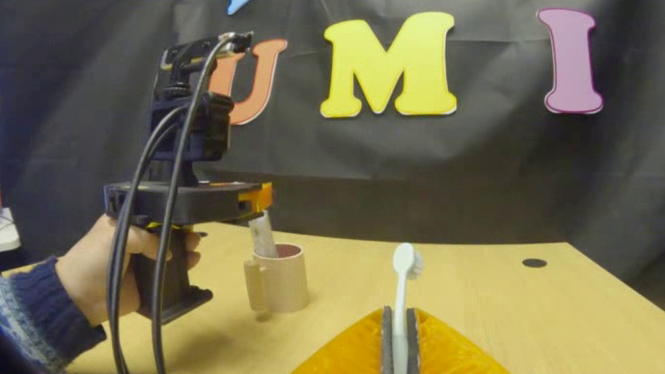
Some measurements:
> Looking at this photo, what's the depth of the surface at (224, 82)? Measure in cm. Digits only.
99.1
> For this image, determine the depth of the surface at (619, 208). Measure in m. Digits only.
0.502
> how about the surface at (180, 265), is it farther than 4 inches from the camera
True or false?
True.
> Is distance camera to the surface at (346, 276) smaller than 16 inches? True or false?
False.
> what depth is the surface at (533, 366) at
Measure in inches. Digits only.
9.1
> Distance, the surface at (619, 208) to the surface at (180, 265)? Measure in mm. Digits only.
848
